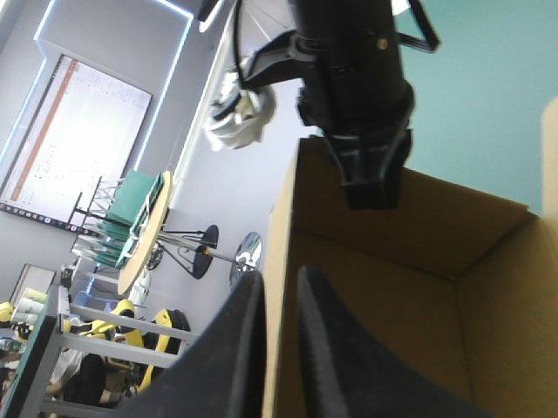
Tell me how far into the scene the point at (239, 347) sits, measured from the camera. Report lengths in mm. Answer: approx. 79 mm
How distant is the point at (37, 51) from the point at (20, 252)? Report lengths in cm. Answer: approx. 245.5 cm
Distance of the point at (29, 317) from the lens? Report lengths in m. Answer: approx. 2.562 m
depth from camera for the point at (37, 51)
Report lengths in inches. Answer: approx. 211.6 in
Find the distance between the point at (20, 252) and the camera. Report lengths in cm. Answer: approx. 515.0 cm
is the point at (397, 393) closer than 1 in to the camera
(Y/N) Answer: N
